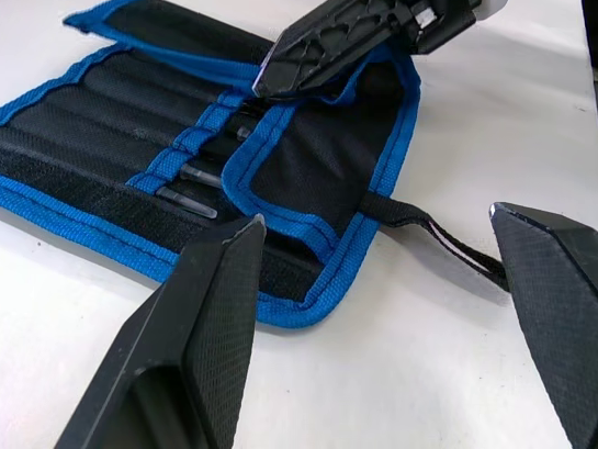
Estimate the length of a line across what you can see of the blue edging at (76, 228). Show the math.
Real size ~ 1.1 cm
Edges: (71, 240), (84, 212)
Size in pixels = sqrt((84 - 71)**2 + (240 - 212)**2) = 31 px
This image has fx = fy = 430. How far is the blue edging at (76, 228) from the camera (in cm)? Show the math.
Distance = focal length * real size / size in pixels = 430 * 1.1 / 31 = 15.3 cm
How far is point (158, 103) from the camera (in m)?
0.212
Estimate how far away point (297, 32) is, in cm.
20.1
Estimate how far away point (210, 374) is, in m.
0.063
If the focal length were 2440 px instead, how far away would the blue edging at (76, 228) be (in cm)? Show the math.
Distance = focal length * real size / size in pixels = 2440 * 1.1 / 31 = 86.6 cm
